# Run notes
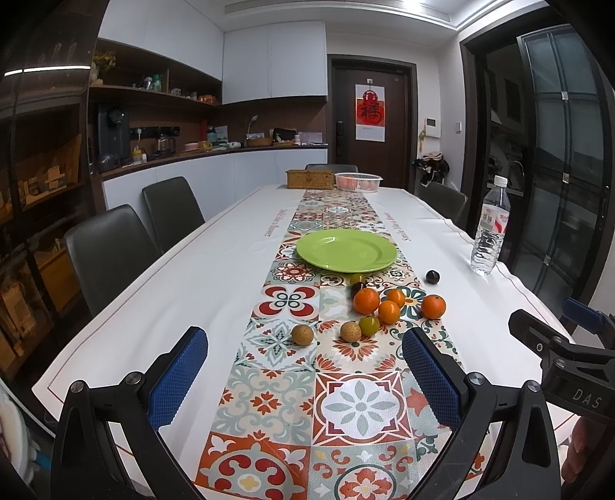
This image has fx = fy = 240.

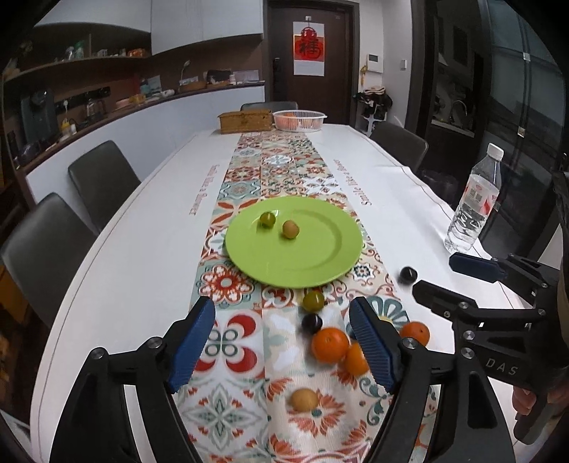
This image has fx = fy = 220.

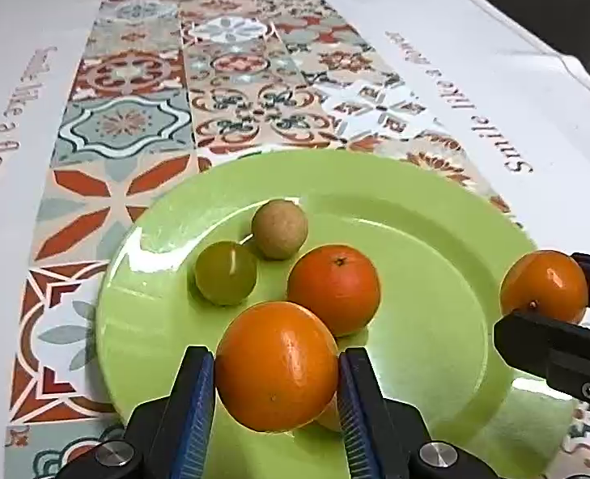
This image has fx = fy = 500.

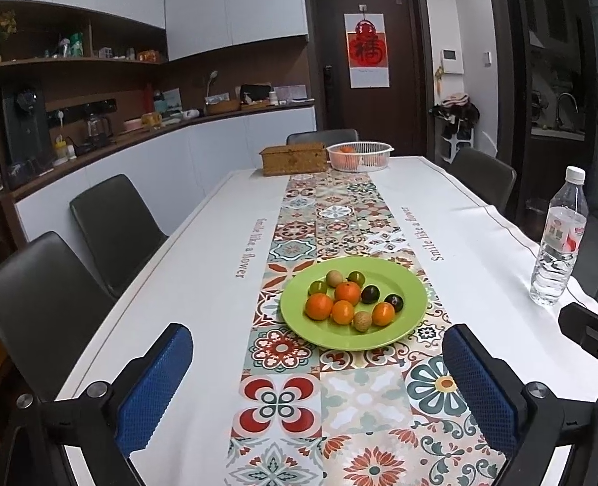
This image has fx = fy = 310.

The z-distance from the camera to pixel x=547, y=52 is 1515 mm.
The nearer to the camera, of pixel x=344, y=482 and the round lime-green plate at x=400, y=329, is pixel x=344, y=482.
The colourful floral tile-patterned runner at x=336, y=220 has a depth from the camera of 741 mm.
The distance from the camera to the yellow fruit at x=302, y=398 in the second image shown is 166 mm.
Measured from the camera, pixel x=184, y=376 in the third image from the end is 69 mm away.
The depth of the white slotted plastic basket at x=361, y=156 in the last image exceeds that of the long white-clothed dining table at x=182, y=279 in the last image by 478 mm.
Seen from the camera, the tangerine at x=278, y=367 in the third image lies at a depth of 111 mm.
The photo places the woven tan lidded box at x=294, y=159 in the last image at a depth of 1151 mm.
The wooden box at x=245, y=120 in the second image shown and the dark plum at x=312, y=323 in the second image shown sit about 978 mm from each other.
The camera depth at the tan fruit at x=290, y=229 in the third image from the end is 350 mm.
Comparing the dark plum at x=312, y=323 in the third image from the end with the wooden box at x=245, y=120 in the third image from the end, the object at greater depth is the wooden box.
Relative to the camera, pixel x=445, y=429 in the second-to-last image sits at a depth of 183 mm.
